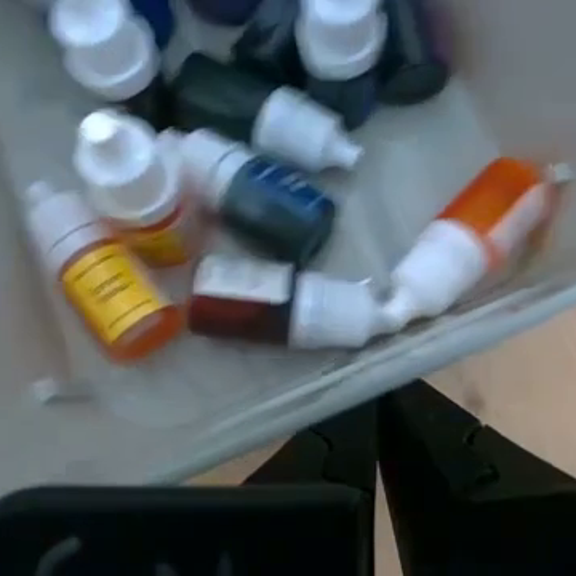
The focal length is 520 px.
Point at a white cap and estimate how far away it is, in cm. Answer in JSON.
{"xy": [298, 128], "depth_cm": 12.8}
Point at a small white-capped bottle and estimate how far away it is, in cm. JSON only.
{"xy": [127, 160], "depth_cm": 9.9}
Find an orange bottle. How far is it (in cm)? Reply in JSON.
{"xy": [469, 242], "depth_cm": 11.5}
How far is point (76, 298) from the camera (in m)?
0.110
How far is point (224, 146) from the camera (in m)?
0.126
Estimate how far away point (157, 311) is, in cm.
11.0
